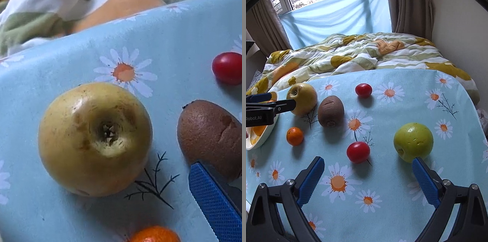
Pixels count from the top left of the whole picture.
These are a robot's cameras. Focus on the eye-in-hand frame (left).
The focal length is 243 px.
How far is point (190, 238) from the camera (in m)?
0.14
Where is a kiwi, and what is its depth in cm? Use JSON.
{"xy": [214, 139], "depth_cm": 14.1}
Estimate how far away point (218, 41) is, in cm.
22.0
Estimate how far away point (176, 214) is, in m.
0.15
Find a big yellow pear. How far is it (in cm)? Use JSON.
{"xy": [94, 139], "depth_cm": 12.2}
